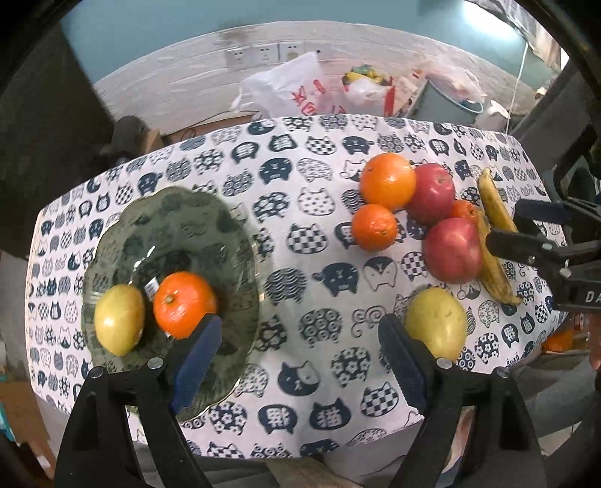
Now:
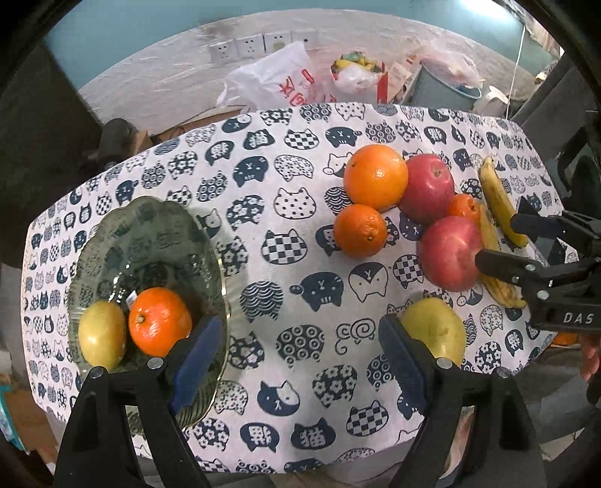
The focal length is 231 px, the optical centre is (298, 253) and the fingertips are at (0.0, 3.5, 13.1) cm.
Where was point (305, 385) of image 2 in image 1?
[325, 365]
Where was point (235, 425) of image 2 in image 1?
[253, 407]
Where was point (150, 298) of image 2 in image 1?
[177, 281]
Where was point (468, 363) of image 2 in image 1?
[469, 351]
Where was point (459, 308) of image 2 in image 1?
[459, 301]
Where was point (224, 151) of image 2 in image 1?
[249, 151]
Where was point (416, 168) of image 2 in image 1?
[422, 176]
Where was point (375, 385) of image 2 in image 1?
[386, 367]
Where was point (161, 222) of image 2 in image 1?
[187, 213]
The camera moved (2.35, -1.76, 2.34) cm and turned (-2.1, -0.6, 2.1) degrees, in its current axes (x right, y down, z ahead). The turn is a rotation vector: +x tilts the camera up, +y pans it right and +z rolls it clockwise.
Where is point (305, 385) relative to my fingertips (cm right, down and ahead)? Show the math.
Match in image 1: (325, 365)
Lens distortion: too large to triangulate
Estimated depth ≈ 17.3 cm
Right of the camera ≈ 0.6 cm
Down from the camera ≈ 11.2 cm
Offset = (right, down, depth) - fingertips = (0.6, 11.2, 17.3) - (0.0, 3.5, 13.1) = (0.6, 7.7, 4.2) cm
Between the fingers? no
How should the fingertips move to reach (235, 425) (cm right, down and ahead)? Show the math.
Match in image 1: (253, 407)
Lens distortion: too large to triangulate
Estimated depth ≈ 16.8 cm
Right of the camera ≈ -6.0 cm
Down from the camera ≈ 16.3 cm
Offset = (right, down, depth) - fingertips = (-6.0, 16.3, 16.8) - (0.0, 3.5, 13.1) = (-6.0, 12.8, 3.7) cm
Between the fingers? no
